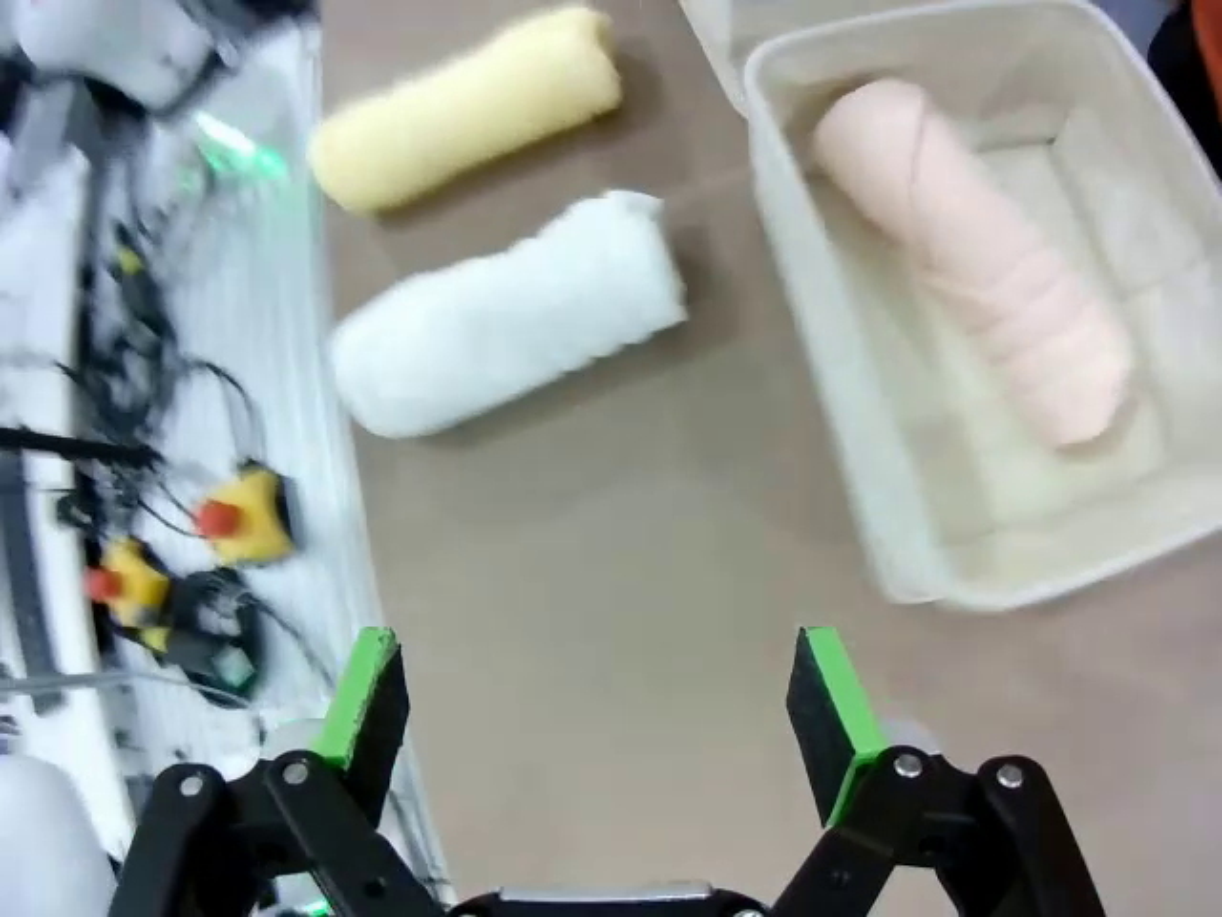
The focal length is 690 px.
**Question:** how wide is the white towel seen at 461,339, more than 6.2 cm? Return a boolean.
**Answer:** true

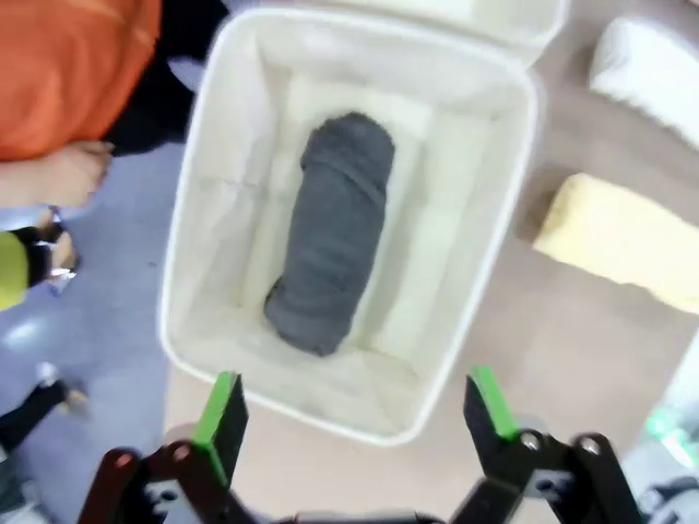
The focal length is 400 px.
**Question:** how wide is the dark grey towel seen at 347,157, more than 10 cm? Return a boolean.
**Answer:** false

